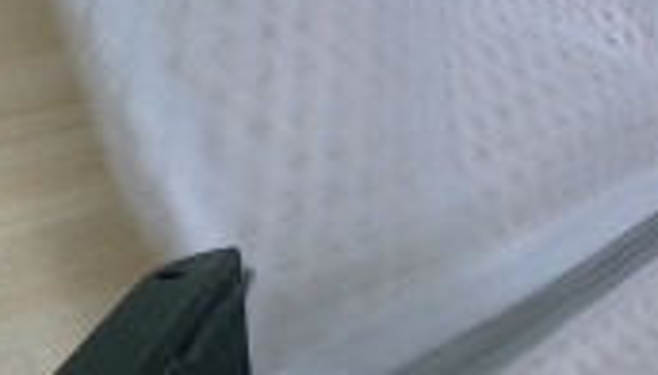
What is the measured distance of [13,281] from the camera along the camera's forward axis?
12.9 cm

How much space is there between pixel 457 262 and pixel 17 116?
0.08 m

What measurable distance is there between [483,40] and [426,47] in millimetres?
20

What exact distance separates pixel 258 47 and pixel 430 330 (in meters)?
0.06

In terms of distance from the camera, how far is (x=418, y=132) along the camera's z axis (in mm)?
171

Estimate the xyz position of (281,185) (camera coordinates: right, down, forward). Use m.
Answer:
(-0.008, 0.000, 0.148)

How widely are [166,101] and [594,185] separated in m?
0.10

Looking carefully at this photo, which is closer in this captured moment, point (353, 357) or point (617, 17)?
point (353, 357)

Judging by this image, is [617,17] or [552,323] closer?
[552,323]

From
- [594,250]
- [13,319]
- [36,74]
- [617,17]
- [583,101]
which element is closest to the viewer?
[13,319]

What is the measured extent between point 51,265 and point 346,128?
0.198ft

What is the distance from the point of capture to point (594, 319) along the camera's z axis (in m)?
0.17

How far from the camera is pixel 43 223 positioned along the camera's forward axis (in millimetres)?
136

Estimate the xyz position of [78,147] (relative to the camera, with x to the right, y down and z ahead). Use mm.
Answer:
(-41, -6, 145)

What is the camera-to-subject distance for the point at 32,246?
0.437 ft

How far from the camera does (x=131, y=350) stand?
74 mm

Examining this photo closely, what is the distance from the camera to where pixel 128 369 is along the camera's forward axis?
71mm

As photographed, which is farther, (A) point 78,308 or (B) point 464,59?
(B) point 464,59

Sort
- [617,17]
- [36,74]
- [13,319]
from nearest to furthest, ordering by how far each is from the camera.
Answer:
1. [13,319]
2. [36,74]
3. [617,17]

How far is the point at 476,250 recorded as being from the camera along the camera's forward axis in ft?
0.54

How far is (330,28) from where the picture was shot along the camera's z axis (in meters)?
0.17

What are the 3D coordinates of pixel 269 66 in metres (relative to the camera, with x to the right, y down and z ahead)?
(-0.011, -0.023, 0.164)
